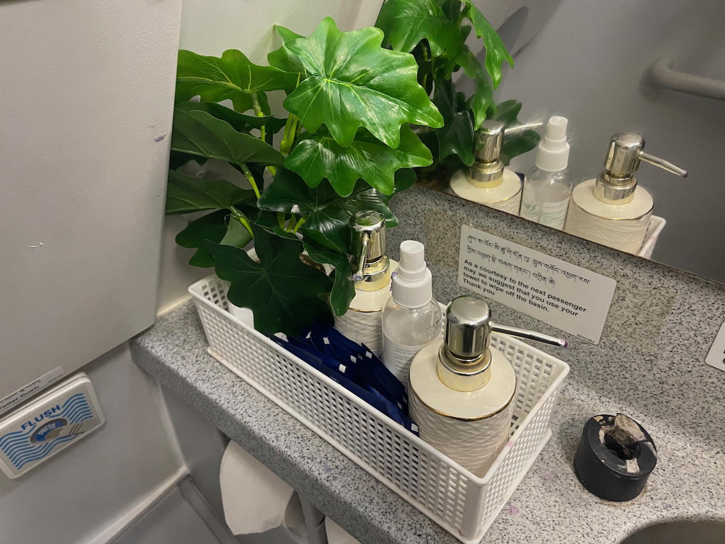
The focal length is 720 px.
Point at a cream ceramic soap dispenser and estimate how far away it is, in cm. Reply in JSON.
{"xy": [467, 387], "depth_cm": 53.5}
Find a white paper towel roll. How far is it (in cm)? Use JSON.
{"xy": [251, 492], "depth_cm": 76.1}
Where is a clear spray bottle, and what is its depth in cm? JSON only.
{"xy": [409, 311], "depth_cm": 59.0}
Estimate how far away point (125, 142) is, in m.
0.552
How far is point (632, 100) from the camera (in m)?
0.548
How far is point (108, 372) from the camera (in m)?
0.766
